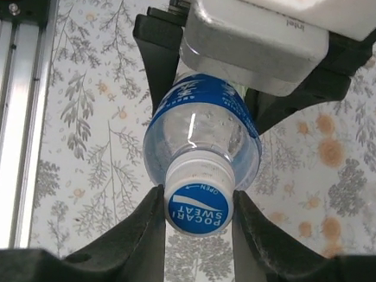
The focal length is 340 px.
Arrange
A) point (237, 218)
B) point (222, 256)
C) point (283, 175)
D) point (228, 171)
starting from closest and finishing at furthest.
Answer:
1. point (237, 218)
2. point (228, 171)
3. point (222, 256)
4. point (283, 175)

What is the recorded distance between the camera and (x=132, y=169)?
0.411 meters

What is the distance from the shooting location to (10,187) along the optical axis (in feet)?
1.247

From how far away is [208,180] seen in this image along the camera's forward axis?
0.427 ft

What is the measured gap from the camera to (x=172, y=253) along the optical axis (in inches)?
15.55

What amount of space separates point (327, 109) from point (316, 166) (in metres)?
0.090

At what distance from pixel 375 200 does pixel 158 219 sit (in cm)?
45.8

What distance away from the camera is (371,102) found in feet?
1.671

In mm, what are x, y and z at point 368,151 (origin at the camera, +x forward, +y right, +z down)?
(486, 267, 16)

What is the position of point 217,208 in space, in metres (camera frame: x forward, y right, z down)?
(0.132, 0.012, 0.027)

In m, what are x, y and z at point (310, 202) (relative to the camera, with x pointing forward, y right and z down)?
(0.447, 0.165, 0.083)

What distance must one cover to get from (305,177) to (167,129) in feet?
1.115

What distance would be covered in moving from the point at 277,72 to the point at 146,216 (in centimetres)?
6.1

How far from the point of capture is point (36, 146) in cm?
39.7

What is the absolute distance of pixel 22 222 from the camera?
37.3 cm

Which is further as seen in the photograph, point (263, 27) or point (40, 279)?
point (263, 27)

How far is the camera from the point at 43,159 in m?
0.394

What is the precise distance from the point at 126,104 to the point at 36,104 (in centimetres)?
10.4

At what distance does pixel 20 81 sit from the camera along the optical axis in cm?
41.2

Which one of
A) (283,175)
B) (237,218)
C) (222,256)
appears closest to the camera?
(237,218)

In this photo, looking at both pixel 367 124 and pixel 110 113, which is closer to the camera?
pixel 110 113

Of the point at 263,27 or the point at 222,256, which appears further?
the point at 222,256

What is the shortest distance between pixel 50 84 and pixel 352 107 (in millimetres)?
420
